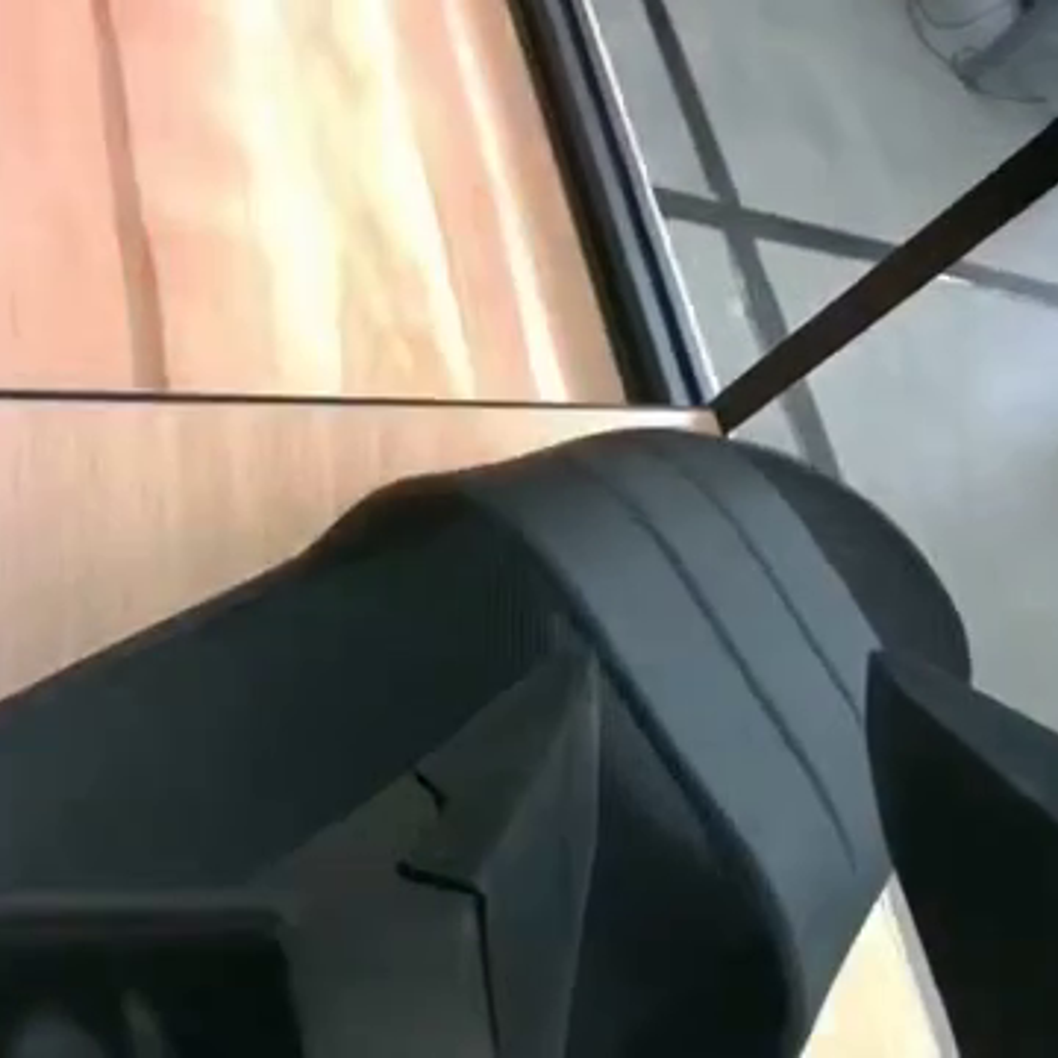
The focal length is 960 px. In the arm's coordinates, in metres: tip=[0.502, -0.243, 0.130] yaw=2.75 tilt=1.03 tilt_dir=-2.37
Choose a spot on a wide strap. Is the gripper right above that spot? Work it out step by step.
Wide strap: pixel (742, 733)
Going straight down, the gripper lands at: (372, 876)
Gap right in the image ≈ 0.020 m
Gap up in the image ≈ 0.006 m
Image right, in the arm's axes = (cos(yaw), sin(yaw)) = (cos(2.75), sin(2.75)) = (-0.924, 0.382)
Image up, in the arm's axes = (-sin(yaw), cos(yaw)) = (-0.382, -0.924)
Move = gap right · image right + gap up · image up = 0.020 · (-0.924, 0.382) + 0.006 · (-0.382, -0.924) = (-0.021, 0.002) m
Goal = tip + move = (0.502, -0.243) + (-0.021, 0.002) = (0.481, -0.241) m
Length of the move = √((-0.021)² + 0.002²) = 0.021 m
Lined up (within 0.02 m)? 0.021 ≥ 0.02, so no
